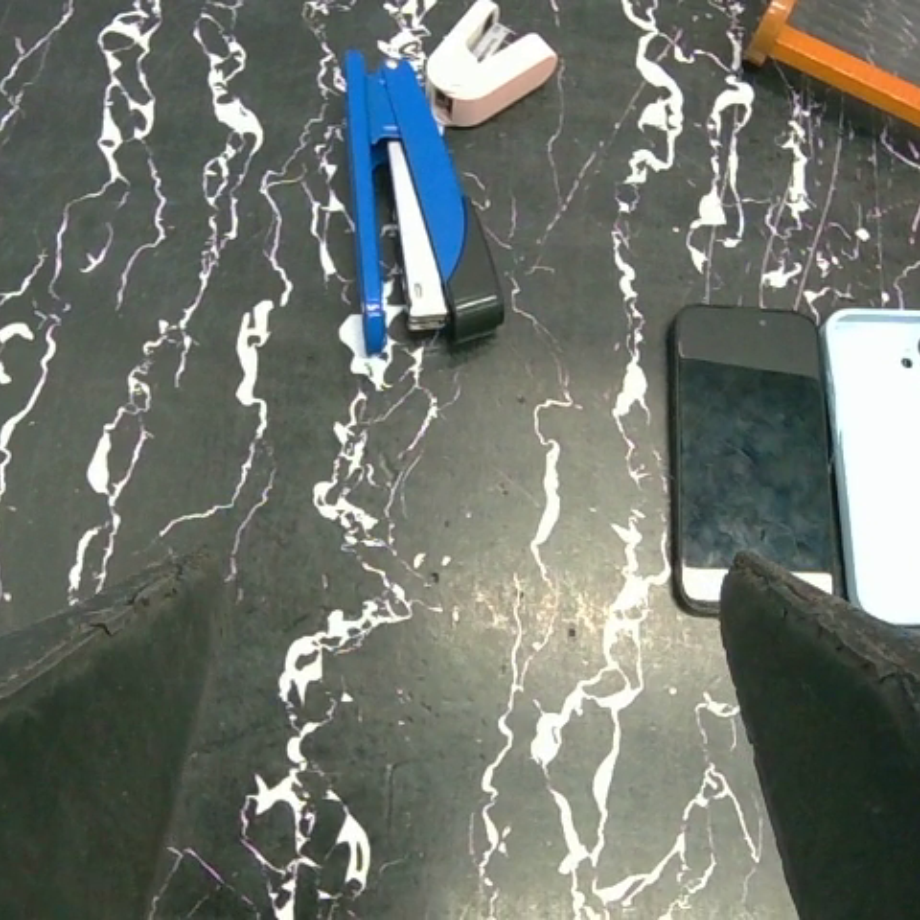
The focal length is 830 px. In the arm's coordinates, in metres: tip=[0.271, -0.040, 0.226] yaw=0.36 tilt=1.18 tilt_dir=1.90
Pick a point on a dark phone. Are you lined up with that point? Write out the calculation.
Dark phone: at (752, 460)
Going straight down, the gripper lands at: (431, 659)
Gap right in the image ~ 0.144 m
Gap up in the image ~ 0.089 m
Image right, in the arm's axes = (cos(yaw), sin(yaw)) = (cos(0.36), sin(0.36)) = (0.936, 0.352)
Image up, in the arm's axes = (-sin(yaw), cos(yaw)) = (-0.352, 0.936)
Move = gap right * image right + gap up * image up = 0.144 * (0.936, 0.352) + 0.089 * (-0.352, 0.936) = (0.103, 0.134) m
New position = tip + move = (0.271, -0.040) + (0.103, 0.134) = (0.374, 0.094) m
Length of the move = sqrt(0.103**2 + 0.134**2) = 0.169 m
Lined up (within 0.02 m)? 0.169 >= 0.02, so no
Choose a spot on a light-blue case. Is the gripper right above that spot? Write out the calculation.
Light-blue case: at (911, 468)
Going straight down, the gripper lands at: (431, 659)
Gap right in the image ~ 0.221 m
Gap up in the image ~ 0.089 m
Image right, in the arm's axes = (cos(yaw), sin(yaw)) = (cos(0.36), sin(0.36)) = (0.936, 0.352)
Image up, in the arm's axes = (-sin(yaw), cos(yaw)) = (-0.352, 0.936)
Move = gap right * image right + gap up * image up = 0.221 * (0.936, 0.352) + 0.089 * (-0.352, 0.936) = (0.176, 0.161) m
New position = tip + move = (0.271, -0.040) + (0.176, 0.161) = (0.447, 0.121) m
Length of the move = sqrt(0.176**2 + 0.161**2) = 0.239 m
Lined up (within 0.02 m)? 0.239 >= 0.02, so no
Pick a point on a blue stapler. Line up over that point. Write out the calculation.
Blue stapler: at (403, 190)
Going straight down, the gripper lands at: (431, 659)
Gap right in the image ~ -0.019 m
Gap up in the image ~ 0.209 m
Image right, in the arm's axes = (cos(yaw), sin(yaw)) = (cos(0.36), sin(0.36)) = (0.936, 0.352)
Image up, in the arm's axes = (-sin(yaw), cos(yaw)) = (-0.352, 0.936)
Move = gap right * image right + gap up * image up = -0.019 * (0.936, 0.352) + 0.209 * (-0.352, 0.936) = (-0.091, 0.189) m
New position = tip + move = (0.271, -0.040) + (-0.091, 0.189) = (0.180, 0.149) m
Length of the move = sqrt((-0.091)**2 + 0.189**2) = 0.210 m
Lined up before the move (within 0.02 m)? 0.210 >= 0.02, so no
